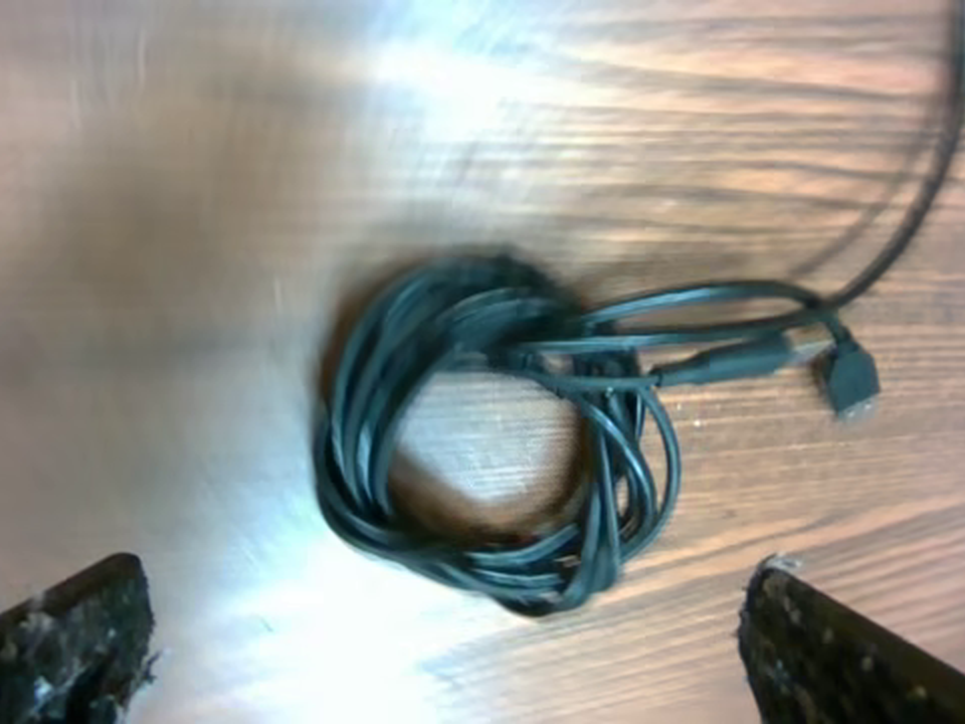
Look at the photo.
Width of the black plug located at (847, 365) greater than 0.01 metres?
Answer: yes
How far off is the black plug located at (847, 365) from whoever took this picture?
Answer: 0.223 metres
